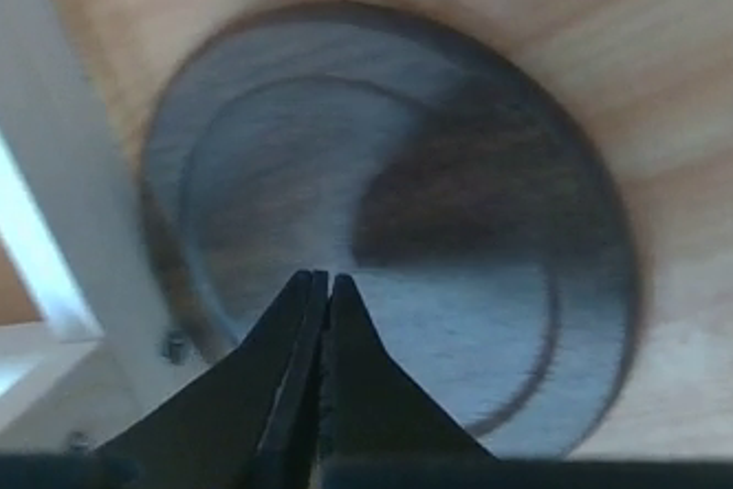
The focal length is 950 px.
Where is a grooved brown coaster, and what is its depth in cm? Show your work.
Pixel: (359, 150)
Edges: (150, 134), (640, 294)
Apparent size = √((640 − 150)² + (294 − 134)²) = 515 px
Actual size ≈ 8.5 cm
Distance from the camera = focal length × actual size / apparent size = 950 × 8.5 / 515 = 15.7 cm
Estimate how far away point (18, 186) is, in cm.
16.0
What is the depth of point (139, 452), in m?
0.078
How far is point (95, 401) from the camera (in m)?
0.163
